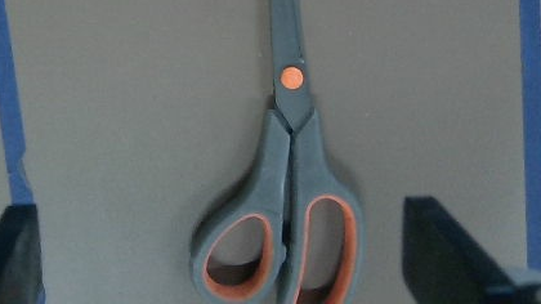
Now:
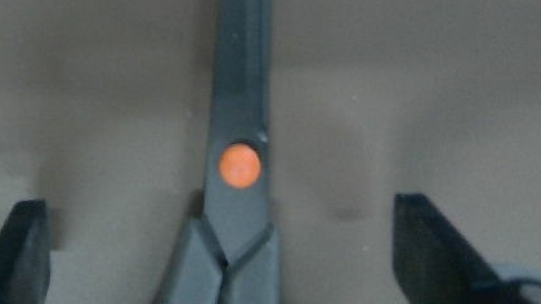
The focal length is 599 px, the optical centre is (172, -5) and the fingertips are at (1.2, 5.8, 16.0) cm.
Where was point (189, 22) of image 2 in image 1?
[253, 5]
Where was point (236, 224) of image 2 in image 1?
[294, 109]
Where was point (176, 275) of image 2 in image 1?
[266, 140]
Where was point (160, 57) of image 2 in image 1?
[239, 26]
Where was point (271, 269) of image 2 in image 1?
[316, 131]
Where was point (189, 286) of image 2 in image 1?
[274, 145]
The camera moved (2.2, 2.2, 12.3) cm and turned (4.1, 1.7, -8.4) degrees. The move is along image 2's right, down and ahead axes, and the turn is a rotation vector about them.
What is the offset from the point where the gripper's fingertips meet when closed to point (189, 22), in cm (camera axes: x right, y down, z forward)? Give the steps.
Match in image 1: (253, 5)
Lens distortion: small
Without the rotation = (253, 5) rotated by (-4.1, -1.7, 8.4) degrees = (230, 58)
Parallax in x = 230 - 189 = 41 px
Pixels from centre = 230 - 172 = 58 px
Depth = (focal length · move right - pixels from centre · move ahead) / parallax = (599 · 2.2 - 58 · 12.3) / 41 = (1317.8 - 713.4) / 41 = 604.4 / 41 = 14.7 cm
Right of the camera = (x - centre x) · depth / focal length = (189 - 172) · 14.7 / 599 = 0.4 cm
Down from the camera = (y - centre y) · depth / focal length = (22 - (-5)) · 14.7 / 599 = 0.7 cm
From the fingertips = (right, down, depth) - fingertips = (0.4, 0.7, 14.7) - (1.2, 5.8, 16.0) = (-0.8, -5.1, -1.3) cm
Between the fingers? no
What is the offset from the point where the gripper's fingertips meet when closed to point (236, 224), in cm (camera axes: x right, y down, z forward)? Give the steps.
Match in image 1: (294, 109)
Lens distortion: small
Without the rotation = (294, 109) rotated by (-4.1, -1.7, 8.4) degrees = (256, 169)
Parallax in y = 169 - 224 = -55 px
Pixels from centre = 169 - (-5) = 174 px
Depth = (focal length · move down - pixels from centre · move ahead) / parallax = (599 · 2.2 - 174 · 12.3) / (-55) = (1317.8 - 2140.2) / (-55) = -822.4 / (-55) = 15.0 cm
Right of the camera = (x - centre x) · depth / focal length = (236 - 172) · 15.0 / 599 = 1.6 cm
Down from the camera = (y - centre y) · depth / focal length = (224 - (-5)) · 15.0 / 599 = 5.7 cm
From the fingertips = (right, down, depth) - fingertips = (1.6, 5.7, 15.0) - (1.2, 5.8, 16.0) = (0.4, -0.1, -1.0) cm
Between the fingers? yes
